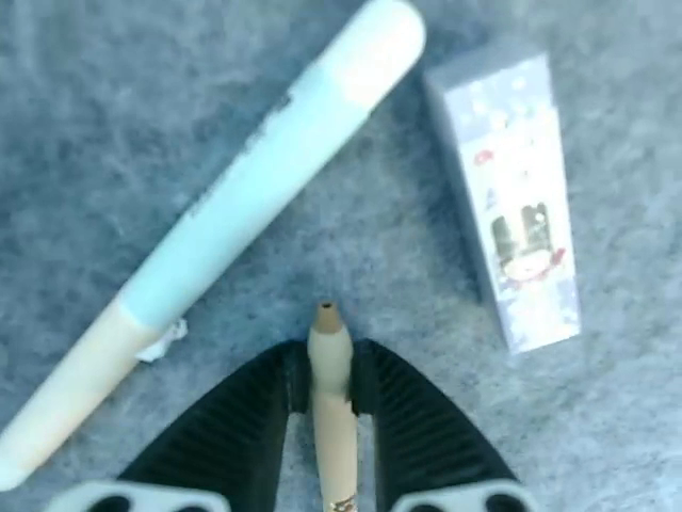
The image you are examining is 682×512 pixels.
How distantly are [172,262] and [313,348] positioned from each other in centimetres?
3.6

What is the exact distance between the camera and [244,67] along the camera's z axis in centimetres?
7.9

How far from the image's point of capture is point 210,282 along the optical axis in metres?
0.092

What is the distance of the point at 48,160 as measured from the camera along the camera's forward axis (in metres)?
0.083

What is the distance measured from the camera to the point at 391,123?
87mm

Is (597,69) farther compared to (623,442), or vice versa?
(623,442)

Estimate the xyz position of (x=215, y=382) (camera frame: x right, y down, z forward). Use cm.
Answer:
(-3.3, 3.1, 11.7)

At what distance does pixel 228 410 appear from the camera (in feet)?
0.311

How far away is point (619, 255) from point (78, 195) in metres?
0.114

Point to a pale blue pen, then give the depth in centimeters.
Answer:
(245, 180), 8.1 centimeters

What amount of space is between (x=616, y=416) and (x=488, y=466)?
87 mm

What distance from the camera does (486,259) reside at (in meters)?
0.089

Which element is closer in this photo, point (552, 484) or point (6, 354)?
point (6, 354)

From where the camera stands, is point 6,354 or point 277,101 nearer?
point 277,101

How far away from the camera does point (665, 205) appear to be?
0.106 metres

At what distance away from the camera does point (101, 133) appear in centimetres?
8.1

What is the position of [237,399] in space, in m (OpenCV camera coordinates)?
(-0.023, 0.029, 0.097)

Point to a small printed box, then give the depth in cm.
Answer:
(513, 203), 8.2 cm

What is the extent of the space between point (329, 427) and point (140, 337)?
49 millimetres
